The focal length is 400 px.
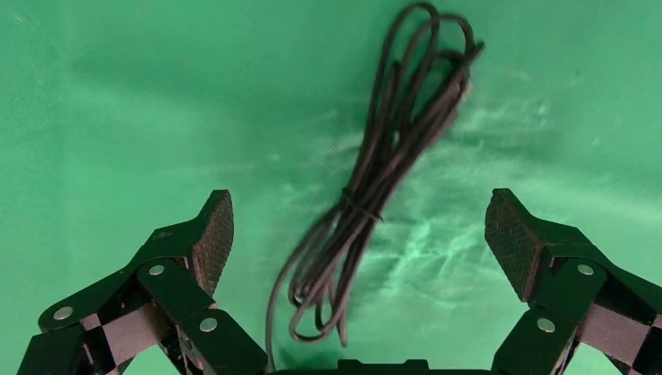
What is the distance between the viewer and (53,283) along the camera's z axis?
0.186 meters

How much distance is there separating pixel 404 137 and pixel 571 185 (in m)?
0.083

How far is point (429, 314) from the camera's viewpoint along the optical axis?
200 mm

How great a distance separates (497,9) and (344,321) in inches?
6.08

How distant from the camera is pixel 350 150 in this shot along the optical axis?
0.560 ft

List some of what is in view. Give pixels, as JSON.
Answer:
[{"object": "mouse cable", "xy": [386, 159]}]

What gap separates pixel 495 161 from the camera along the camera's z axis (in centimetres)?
17.5

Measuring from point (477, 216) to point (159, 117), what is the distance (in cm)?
14.6

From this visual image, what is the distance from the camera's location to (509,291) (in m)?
0.198

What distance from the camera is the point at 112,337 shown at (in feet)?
0.303

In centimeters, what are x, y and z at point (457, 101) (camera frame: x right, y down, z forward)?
(5.2, -3.5, 16.2)

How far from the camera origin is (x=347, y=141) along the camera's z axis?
16.9 centimetres

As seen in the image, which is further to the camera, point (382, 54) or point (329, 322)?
point (329, 322)

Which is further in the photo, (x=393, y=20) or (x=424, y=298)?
(x=424, y=298)

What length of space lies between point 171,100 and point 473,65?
0.124 m

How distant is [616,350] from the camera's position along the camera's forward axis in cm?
9.6

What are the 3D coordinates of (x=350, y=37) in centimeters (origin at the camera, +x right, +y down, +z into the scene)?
(0.8, -5.9, 15.6)
